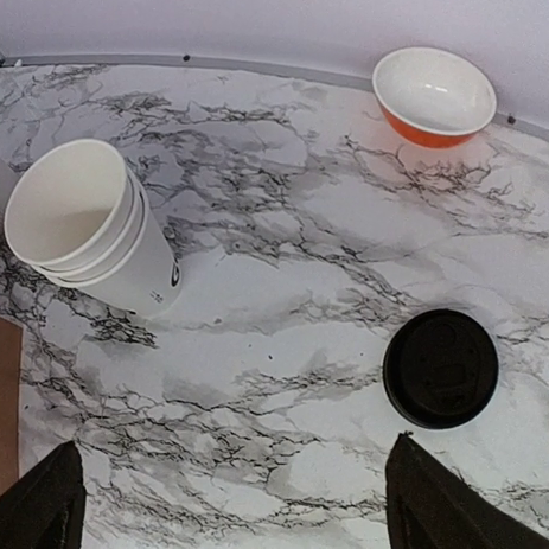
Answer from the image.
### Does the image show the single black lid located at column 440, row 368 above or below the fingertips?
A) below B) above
B

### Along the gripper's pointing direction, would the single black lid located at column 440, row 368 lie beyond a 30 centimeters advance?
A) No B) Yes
A

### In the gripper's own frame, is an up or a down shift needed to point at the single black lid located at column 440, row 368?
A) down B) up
A

